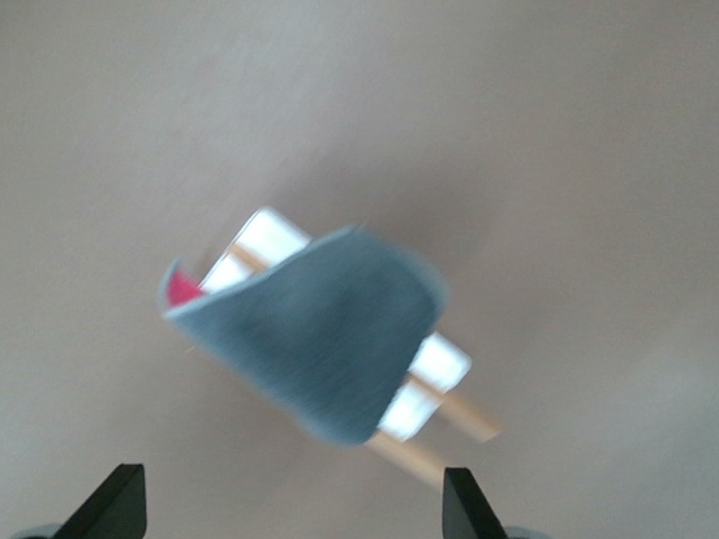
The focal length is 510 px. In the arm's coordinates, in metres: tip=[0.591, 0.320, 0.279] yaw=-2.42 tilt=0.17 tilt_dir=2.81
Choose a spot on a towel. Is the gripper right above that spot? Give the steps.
Towel: pixel (319, 339)
Going straight down, the gripper lands at: (291, 337)
Offset right in the image ≈ 0.017 m
Offset up in the image ≈ -0.002 m
Image right, in the arm's axes = (cos(yaw), sin(yaw)) = (cos(-2.42), sin(-2.42)) = (-0.751, -0.661)
Image up, in the arm's axes = (-sin(yaw), cos(yaw)) = (0.661, -0.751)
Move = offset right × image right + offset up × image up = 0.017 × (-0.751, -0.661) + (-0.002) × (0.661, -0.751) = (-0.014, -0.010) m
Target = tip + move = (0.591, 0.320) + (-0.014, -0.010) = (0.577, 0.310) m
Distance to move = √((-0.014)² + (-0.010)²) = 0.017 m
Lined up (within 0.02 m)? 0.017 < 0.02, so yes
